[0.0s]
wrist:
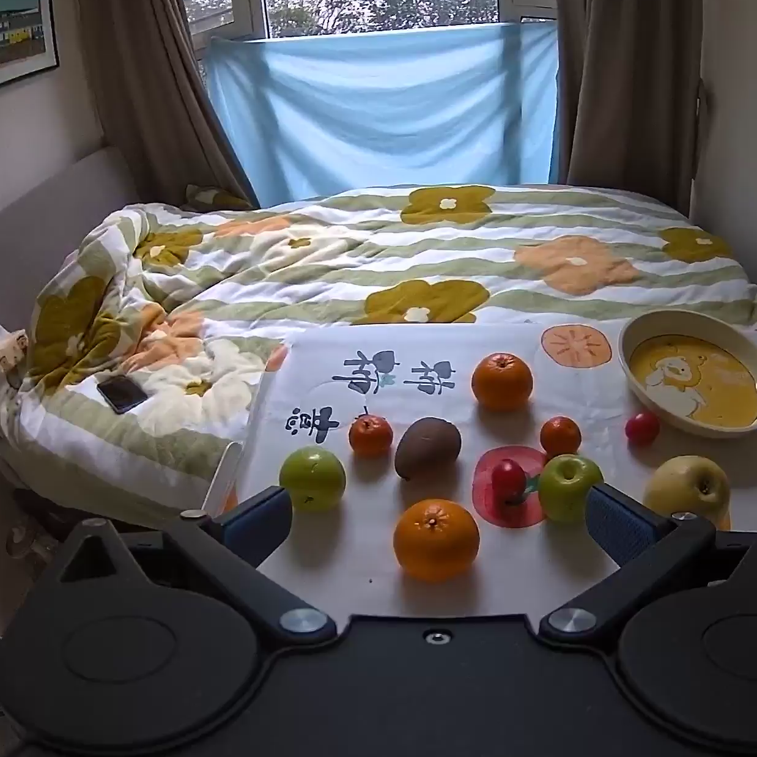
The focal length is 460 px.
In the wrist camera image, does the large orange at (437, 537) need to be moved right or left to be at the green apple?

right

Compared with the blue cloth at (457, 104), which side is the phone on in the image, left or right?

left

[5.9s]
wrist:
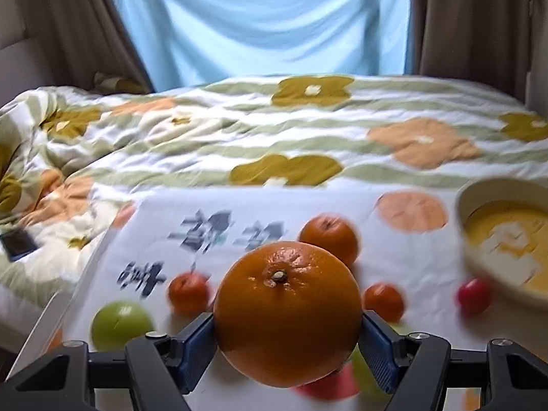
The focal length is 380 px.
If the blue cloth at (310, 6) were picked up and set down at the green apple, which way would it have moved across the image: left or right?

left

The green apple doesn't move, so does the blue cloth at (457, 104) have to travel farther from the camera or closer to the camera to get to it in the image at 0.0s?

closer

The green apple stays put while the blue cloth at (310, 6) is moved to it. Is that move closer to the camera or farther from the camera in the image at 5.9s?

closer

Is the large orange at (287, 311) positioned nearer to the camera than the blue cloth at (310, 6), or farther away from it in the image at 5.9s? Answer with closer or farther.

closer

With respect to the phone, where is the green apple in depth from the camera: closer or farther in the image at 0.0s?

closer

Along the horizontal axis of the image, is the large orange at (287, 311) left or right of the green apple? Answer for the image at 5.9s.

right

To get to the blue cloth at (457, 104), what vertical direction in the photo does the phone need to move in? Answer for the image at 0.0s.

up

